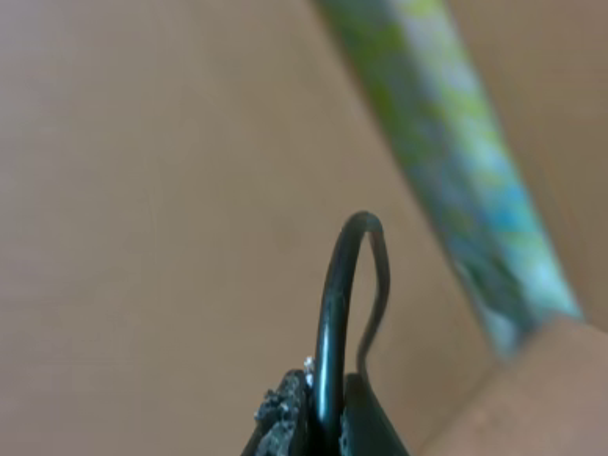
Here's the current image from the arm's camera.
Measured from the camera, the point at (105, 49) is 26 cm away.
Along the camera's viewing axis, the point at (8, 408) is 27 cm out.
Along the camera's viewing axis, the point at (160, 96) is 28 cm out.
